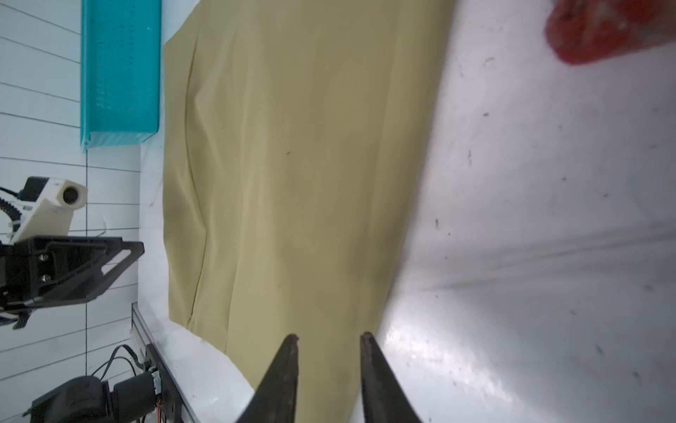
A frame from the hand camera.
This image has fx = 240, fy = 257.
How much distance separates the camera from the olive-khaki skirt at (292, 165)? [inches] -> 5.5
Depth reading at the plaid skirt at (600, 29)? [inches] -> 3.1
Farther one, the basket at (120, 73) or the spot at pixel (174, 77)? -> basket at (120, 73)
If I'm looking through this camera, how far away is the spot at pixel (55, 139)? [inches] -> 20.5
So how far away from us is the spot at pixel (495, 335) in this picture? [inches] -> 4.0
How much distance separates the camera from the spot at pixel (424, 144)? [inches] -> 4.7
Are the camera and the spot at pixel (585, 159) more than 1.6 inches apart? -> yep
Need to know if the spot at pixel (206, 140) is further from the camera than the spot at pixel (346, 64). -> yep
